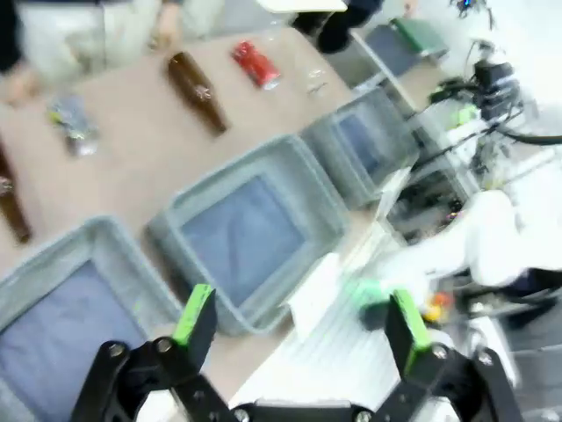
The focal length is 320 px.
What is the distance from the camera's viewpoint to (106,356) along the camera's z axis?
3.35 inches

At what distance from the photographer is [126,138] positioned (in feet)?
1.607

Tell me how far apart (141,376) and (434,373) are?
0.093m

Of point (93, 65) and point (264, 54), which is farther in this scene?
point (264, 54)

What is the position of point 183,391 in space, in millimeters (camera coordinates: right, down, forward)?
(-28, 50, 78)

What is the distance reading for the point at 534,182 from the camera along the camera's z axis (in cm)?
165.0

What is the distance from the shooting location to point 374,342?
2.680ft

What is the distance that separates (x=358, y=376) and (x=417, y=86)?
169.1 cm

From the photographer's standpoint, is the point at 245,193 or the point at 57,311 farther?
the point at 245,193

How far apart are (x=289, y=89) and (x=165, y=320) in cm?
61.3

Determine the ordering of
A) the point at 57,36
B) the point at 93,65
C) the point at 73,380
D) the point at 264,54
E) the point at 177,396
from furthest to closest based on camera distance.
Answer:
the point at 264,54 → the point at 93,65 → the point at 57,36 → the point at 73,380 → the point at 177,396

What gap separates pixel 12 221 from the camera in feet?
1.041

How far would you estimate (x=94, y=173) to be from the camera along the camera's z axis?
0.440 meters

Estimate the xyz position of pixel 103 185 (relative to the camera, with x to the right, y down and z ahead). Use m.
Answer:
(-0.277, -0.046, 0.442)

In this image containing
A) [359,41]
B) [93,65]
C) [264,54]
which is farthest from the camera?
[359,41]

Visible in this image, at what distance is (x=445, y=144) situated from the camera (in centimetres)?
165.9

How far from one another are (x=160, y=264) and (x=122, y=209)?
4.04 inches

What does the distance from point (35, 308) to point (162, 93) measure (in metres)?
0.440

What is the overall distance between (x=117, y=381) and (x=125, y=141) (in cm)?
49.2

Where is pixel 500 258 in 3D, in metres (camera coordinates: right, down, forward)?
(0.503, 0.097, 0.606)

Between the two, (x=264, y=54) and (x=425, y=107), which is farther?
(x=425, y=107)

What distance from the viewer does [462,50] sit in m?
2.426

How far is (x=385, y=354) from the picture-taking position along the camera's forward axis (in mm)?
823
